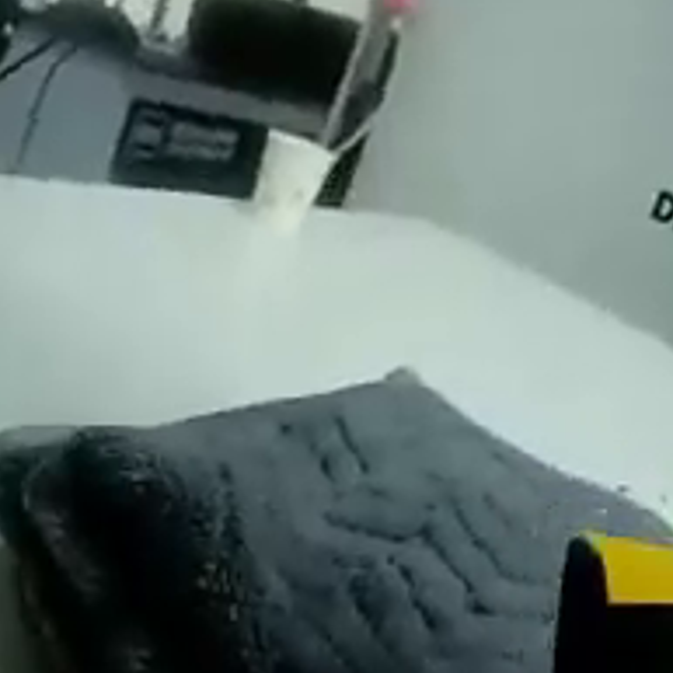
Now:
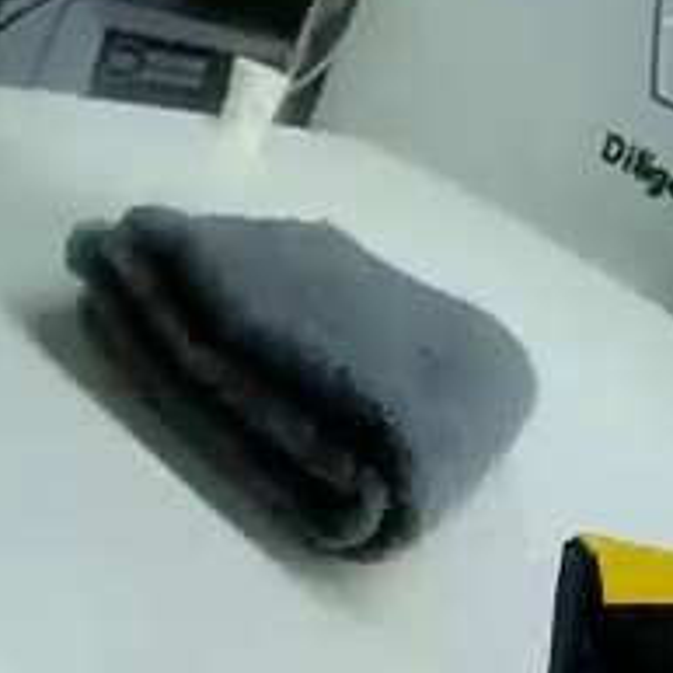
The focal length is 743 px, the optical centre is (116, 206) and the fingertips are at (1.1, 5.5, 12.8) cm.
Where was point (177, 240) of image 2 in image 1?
[144, 494]
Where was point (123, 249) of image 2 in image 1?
[59, 506]
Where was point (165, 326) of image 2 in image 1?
[129, 662]
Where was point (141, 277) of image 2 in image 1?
[86, 566]
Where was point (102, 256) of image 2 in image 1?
[26, 512]
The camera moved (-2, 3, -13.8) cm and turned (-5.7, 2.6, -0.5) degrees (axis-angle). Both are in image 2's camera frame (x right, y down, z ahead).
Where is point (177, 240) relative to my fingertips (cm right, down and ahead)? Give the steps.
Match in image 1: (144, 494)
Lens distortion: large, but it has little effect on this depth
Corrected for the turn = (144, 494) rotated by (5.7, -2.6, 0.5) degrees = (108, 412)
Disparity in y = 412 - 240 = 172 px
Pixels from centre = 412 - 206 = 206 px
Depth = (focal length · move down - pixels from centre · move ahead) / disparity = (743 · 3 - 206 · (-13.8)) / 172 = (2229 - (-2842.8)) / 172 = 5071.8 / 172 = 29.5 cm
Right of the camera = (x - centre x) · depth / focal length = (177 - 116) · 29.5 / 743 = 2.4 cm
Down from the camera = (y - centre y) · depth / focal length = (240 - 206) · 29.5 / 743 = 1.3 cm
Offset = (right, down, depth) - fingertips = (2.4, 1.3, 29.5) - (1.1, 5.5, 12.8) = (1.3, -4.2, 16.7) cm
Is that point where the fingertips would close? no
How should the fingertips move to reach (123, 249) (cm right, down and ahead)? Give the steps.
Match in image 1: (59, 506)
Lens distortion: large, but it has little effect on this depth
Corrected for the turn = (59, 506) rotated by (5.7, -2.6, 0.5) degrees = (25, 424)
Disparity in y = 424 - 249 = 175 px
Pixels from centre = 424 - 206 = 218 px
Depth = (focal length · move down - pixels from centre · move ahead) / disparity = (743 · 3 - 218 · (-13.8)) / 175 = (2229 - (-3008.4)) / 175 = 5237.4 / 175 = 29.9 cm
Right of the camera = (x - centre x) · depth / focal length = (123 - 116) · 29.9 / 743 = 0.3 cm
Down from the camera = (y - centre y) · depth / focal length = (249 - 206) · 29.9 / 743 = 1.7 cm
Offset = (right, down, depth) - fingertips = (0.3, 1.7, 29.9) - (1.1, 5.5, 12.8) = (-0.8, -3.8, 17.1) cm
Is that point where the fingertips would close? no
